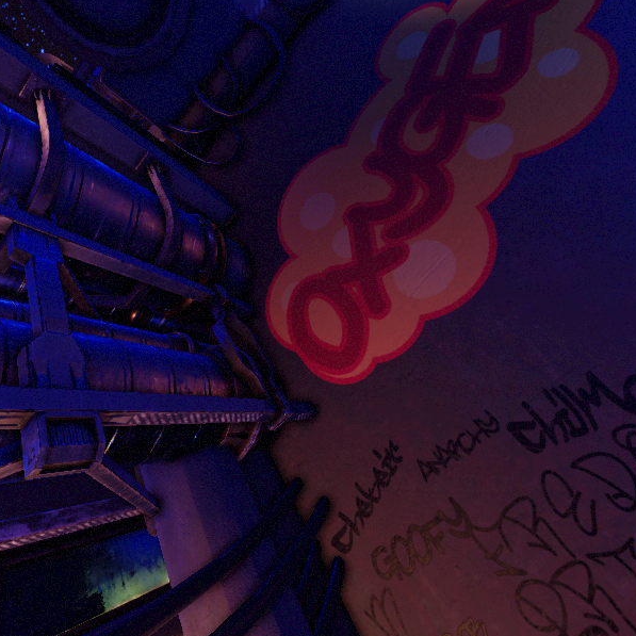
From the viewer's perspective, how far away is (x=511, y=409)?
3.90 meters

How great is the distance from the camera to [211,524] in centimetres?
366

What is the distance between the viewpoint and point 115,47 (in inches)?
222

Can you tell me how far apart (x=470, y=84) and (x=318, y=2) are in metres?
4.61

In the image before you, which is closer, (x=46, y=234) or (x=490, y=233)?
(x=46, y=234)

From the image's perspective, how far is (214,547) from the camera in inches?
139

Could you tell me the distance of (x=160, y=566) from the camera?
6.71 metres

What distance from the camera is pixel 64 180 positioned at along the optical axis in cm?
387

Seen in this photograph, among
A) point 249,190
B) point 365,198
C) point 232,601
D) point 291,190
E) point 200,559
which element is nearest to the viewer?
point 232,601

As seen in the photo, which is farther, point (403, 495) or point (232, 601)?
point (403, 495)

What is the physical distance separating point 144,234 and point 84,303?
3.94 ft

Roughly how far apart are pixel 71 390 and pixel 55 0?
642 cm

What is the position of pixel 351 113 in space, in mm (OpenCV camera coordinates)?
(604, -3711, 6195)

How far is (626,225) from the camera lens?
12.3 feet

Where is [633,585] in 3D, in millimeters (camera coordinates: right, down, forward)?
(2884, 2442, 3107)

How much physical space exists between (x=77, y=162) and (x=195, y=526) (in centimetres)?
441

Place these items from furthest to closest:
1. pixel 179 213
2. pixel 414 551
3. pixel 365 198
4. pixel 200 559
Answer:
pixel 365 198 → pixel 179 213 → pixel 414 551 → pixel 200 559

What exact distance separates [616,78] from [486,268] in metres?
2.72

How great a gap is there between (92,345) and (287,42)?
7908 mm

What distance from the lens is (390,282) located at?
16.5 ft

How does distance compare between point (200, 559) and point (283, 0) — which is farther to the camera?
point (283, 0)

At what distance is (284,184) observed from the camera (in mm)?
6631

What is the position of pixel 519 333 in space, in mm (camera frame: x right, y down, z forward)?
(2387, 187, 4036)
